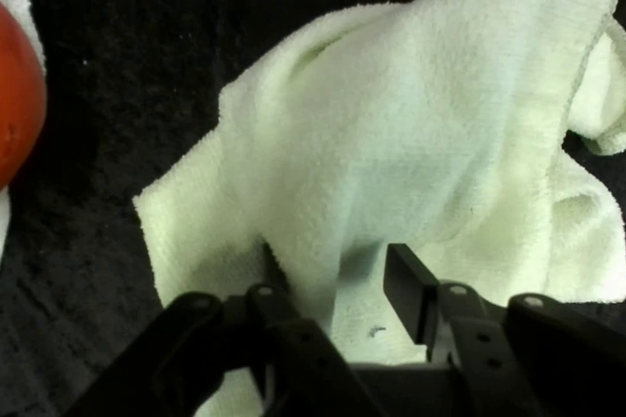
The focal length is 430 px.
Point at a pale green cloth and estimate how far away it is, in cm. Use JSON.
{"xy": [408, 145], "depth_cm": 14.9}
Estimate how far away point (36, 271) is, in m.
0.199
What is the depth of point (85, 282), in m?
0.203
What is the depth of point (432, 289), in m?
0.131
